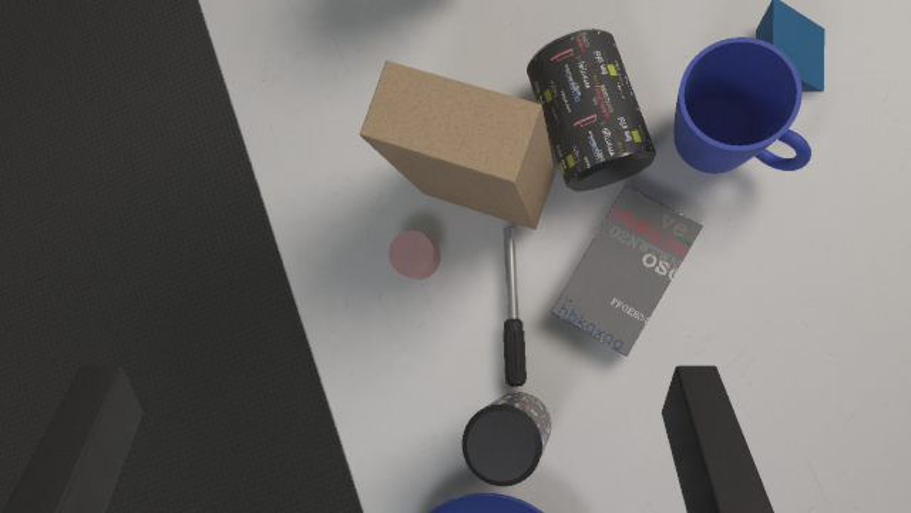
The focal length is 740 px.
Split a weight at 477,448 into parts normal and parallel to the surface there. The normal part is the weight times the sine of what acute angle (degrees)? 90 deg
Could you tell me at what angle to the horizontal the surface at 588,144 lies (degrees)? 20 deg
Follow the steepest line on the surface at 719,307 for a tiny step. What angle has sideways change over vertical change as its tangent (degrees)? 90 deg
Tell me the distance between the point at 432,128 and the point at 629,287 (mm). 225 mm
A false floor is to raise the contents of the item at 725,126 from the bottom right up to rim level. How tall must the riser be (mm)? 98 mm
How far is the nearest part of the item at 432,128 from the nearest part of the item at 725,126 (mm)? 94 mm
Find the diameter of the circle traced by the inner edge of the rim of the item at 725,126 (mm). 74 mm
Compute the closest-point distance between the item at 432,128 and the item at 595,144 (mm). 4 mm
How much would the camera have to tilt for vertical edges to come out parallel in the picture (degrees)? 78 deg
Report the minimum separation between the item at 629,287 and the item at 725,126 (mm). 41 mm
